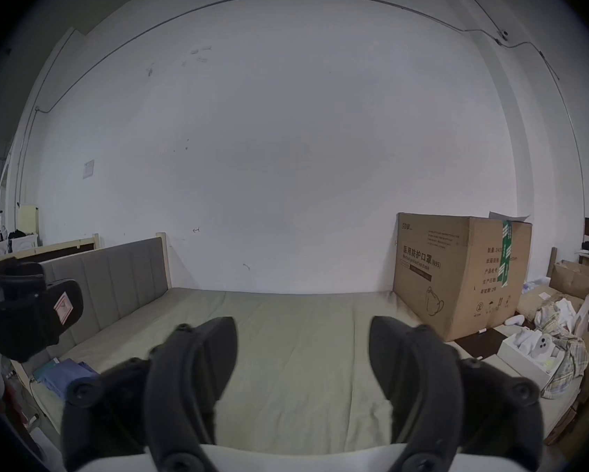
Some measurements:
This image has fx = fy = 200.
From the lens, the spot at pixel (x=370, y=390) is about 0.418 m away.
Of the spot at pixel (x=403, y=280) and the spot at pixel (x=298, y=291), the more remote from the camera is the spot at pixel (x=298, y=291).
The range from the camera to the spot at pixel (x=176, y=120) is 1.083 m.
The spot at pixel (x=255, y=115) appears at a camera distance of 1.071 m.
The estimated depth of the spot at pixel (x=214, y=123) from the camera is 1.083 m.
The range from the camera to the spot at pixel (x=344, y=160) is 1.087 m.
